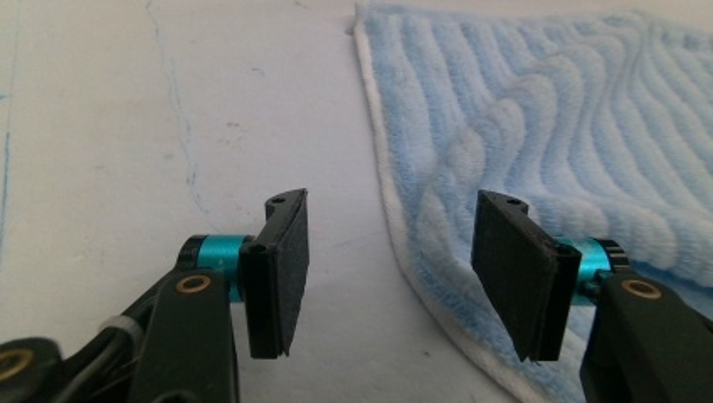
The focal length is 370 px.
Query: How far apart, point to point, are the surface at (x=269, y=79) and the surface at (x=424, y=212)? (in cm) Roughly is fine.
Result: about 9 cm
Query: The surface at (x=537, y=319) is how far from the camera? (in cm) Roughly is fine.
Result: about 7 cm
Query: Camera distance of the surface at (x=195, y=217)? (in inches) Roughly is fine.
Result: about 5 in
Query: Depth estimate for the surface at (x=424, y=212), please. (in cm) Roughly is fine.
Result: about 13 cm
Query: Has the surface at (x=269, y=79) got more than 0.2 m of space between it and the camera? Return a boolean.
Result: false
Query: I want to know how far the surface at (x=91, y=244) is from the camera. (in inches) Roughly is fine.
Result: about 4 in
